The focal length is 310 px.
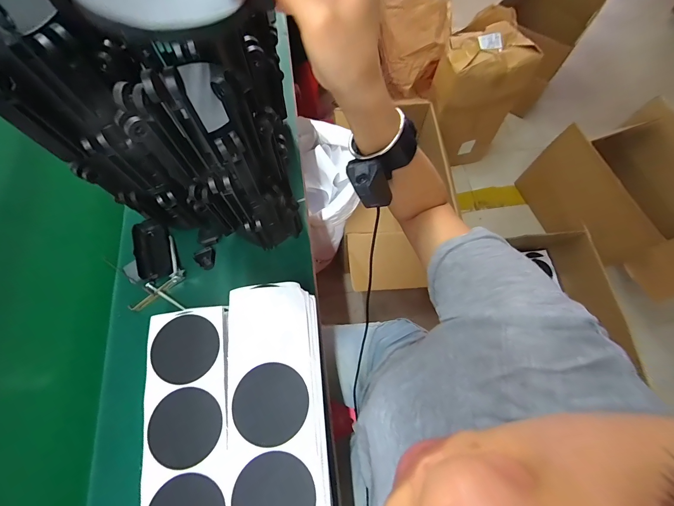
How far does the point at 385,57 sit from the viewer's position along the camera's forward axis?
1.262 meters

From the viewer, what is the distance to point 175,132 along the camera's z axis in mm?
271

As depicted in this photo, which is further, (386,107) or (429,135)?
(429,135)

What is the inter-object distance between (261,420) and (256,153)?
324 mm

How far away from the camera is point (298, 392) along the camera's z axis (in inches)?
15.65

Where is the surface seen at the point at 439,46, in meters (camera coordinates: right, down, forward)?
(0.382, -0.772, 1.153)

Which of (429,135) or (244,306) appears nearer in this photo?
(244,306)

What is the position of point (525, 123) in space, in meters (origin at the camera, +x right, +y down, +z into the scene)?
(0.853, -0.583, 1.394)

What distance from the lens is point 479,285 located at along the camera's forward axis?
9.31 inches

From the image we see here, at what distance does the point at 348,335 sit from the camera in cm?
64.5

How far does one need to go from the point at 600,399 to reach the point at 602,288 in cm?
103.9

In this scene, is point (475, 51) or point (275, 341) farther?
point (475, 51)

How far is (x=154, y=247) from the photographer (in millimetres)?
556

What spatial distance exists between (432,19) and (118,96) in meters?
1.248

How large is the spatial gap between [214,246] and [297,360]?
276mm

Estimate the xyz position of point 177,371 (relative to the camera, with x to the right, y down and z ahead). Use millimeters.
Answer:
(-226, 167, 435)

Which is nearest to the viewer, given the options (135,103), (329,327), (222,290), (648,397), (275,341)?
(648,397)

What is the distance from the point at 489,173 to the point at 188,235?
4.495ft

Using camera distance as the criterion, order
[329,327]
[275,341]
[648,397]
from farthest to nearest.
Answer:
[329,327]
[275,341]
[648,397]

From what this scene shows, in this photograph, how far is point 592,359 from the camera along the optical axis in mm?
186

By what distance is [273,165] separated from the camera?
387mm

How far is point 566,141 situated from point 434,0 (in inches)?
26.56

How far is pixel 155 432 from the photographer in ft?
1.326
